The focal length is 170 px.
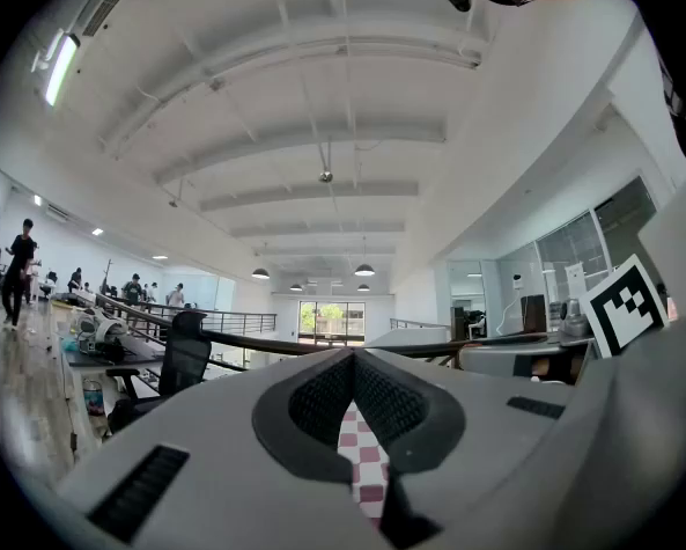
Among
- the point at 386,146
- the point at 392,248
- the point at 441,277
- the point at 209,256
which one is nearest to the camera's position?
the point at 386,146

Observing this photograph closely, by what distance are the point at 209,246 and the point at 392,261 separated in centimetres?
631.4

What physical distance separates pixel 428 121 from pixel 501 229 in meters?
1.94

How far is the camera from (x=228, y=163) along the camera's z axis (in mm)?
2468

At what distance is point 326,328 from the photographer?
6.82 meters

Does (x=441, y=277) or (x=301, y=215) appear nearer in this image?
(x=441, y=277)

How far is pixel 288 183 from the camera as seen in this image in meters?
3.50

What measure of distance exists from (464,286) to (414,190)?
2.66 metres

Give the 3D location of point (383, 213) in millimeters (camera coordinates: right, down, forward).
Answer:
(1085, -1654, 4452)

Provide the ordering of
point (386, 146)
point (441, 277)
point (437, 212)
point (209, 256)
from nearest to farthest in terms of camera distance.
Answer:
point (386, 146) → point (437, 212) → point (441, 277) → point (209, 256)

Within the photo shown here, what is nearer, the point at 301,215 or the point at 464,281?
the point at 464,281

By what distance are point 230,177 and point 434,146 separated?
4.06m

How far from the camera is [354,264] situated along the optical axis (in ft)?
22.75

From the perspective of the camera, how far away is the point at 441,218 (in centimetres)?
261.9

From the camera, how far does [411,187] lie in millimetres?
3398

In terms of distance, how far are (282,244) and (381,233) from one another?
3582 mm

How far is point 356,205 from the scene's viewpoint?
416.3 cm

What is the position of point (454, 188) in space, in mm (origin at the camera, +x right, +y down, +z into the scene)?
(1612, -1258, 2093)

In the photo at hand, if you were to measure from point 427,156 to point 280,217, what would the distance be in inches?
158.19

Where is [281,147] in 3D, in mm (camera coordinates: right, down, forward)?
(-970, -1952, 2251)

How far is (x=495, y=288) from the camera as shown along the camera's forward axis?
10.947 ft

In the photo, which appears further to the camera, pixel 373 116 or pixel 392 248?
pixel 392 248

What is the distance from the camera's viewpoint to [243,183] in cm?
343.5
